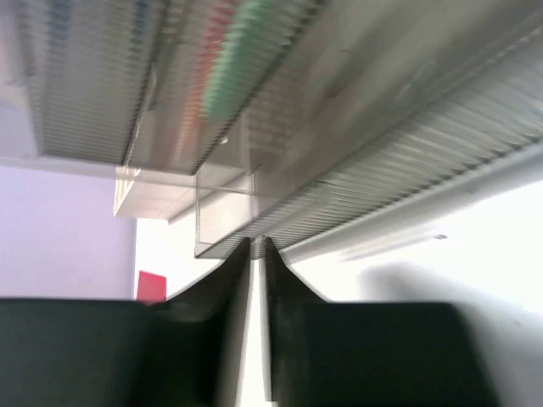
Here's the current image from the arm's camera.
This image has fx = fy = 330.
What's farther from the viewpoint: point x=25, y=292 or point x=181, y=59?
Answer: Point x=25, y=292.
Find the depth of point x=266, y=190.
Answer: 10.9 inches.
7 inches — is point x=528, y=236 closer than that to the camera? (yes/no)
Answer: Yes.
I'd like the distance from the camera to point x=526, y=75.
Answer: 4.3 inches.
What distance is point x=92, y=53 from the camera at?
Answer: 4.9 inches.
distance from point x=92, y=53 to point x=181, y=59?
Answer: 1.3 inches.
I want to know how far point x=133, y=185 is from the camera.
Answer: 14.4 inches.
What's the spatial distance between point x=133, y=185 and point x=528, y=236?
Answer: 13.8 inches.
